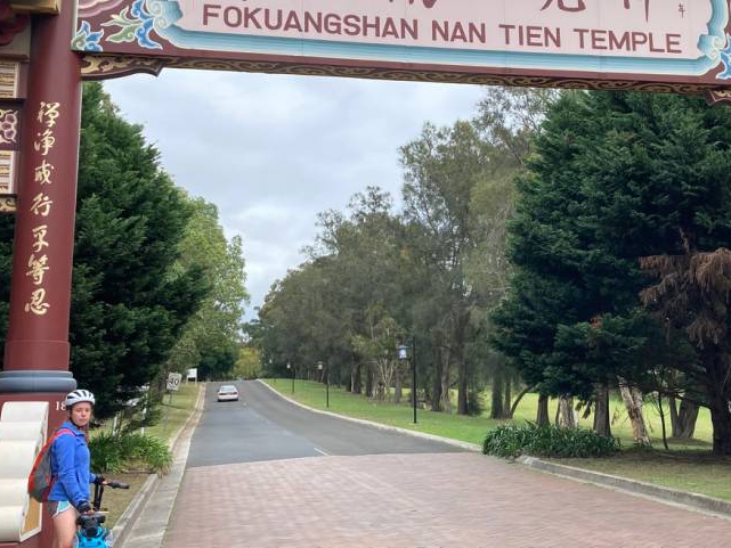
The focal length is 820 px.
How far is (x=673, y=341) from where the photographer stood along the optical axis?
54.2ft

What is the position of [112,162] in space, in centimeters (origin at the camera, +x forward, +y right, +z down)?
(1610, -480, -213)

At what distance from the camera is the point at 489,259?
1299 inches

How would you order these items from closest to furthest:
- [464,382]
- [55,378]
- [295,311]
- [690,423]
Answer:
1. [55,378]
2. [690,423]
3. [464,382]
4. [295,311]

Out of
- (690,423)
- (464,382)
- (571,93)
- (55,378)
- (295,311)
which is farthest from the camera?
(295,311)

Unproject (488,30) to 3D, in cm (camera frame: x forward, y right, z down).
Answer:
(874, 133, -264)

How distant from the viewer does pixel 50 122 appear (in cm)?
808

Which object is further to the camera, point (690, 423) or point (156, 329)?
point (690, 423)

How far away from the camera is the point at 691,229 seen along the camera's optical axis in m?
15.6

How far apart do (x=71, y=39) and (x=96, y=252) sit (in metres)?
7.06

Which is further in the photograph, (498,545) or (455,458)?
(455,458)

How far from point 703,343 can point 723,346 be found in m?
0.54

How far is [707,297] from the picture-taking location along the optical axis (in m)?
15.1

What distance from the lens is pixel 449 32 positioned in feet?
28.5

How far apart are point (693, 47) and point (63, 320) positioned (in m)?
7.21

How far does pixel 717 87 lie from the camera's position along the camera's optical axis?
8918mm

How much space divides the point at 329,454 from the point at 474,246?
18.5 m

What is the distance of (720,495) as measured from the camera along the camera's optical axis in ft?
35.0

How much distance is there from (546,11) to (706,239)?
27.5 ft

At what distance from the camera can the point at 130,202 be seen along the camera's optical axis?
54.0ft

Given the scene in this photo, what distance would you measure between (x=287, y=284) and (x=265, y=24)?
6148 cm

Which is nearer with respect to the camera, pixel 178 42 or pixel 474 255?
pixel 178 42

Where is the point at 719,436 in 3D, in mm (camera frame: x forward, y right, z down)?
(17366, 7780, 3596)
